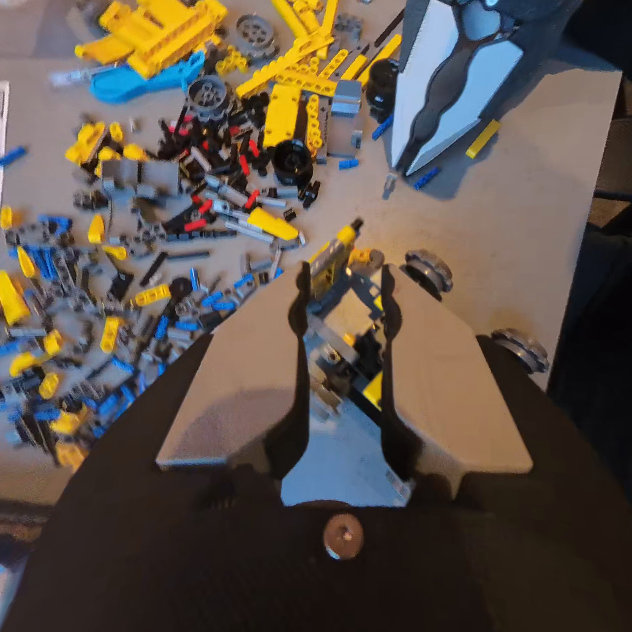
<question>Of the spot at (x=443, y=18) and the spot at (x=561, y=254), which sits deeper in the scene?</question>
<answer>The spot at (x=561, y=254)</answer>
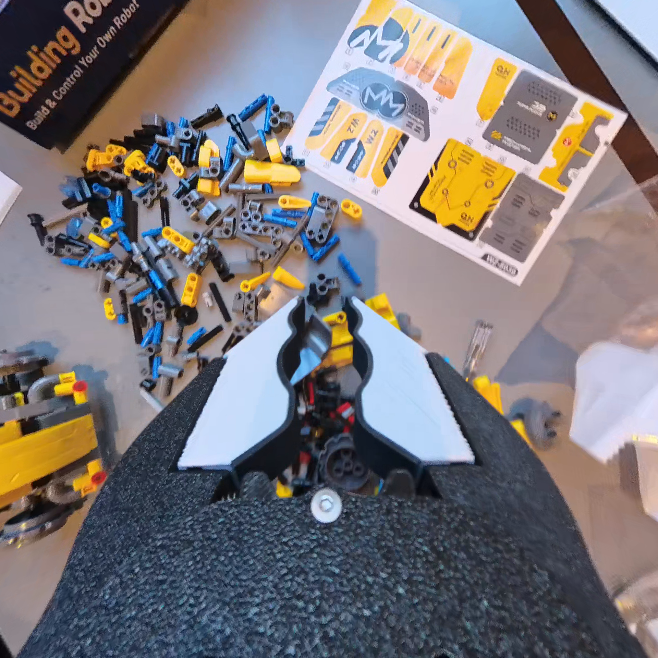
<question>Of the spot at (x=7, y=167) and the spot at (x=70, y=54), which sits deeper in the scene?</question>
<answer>The spot at (x=7, y=167)</answer>
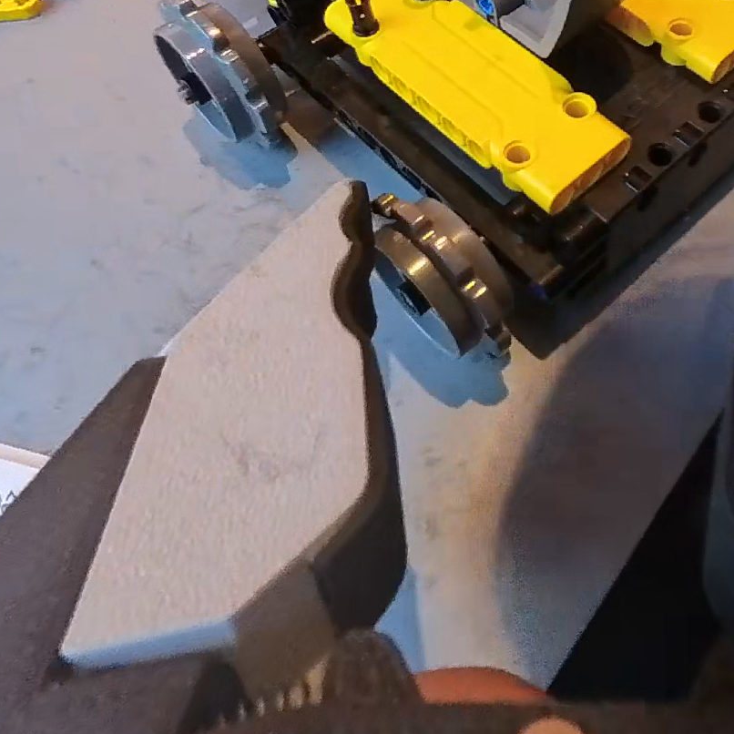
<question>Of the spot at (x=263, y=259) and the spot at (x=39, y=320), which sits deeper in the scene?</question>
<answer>The spot at (x=39, y=320)</answer>
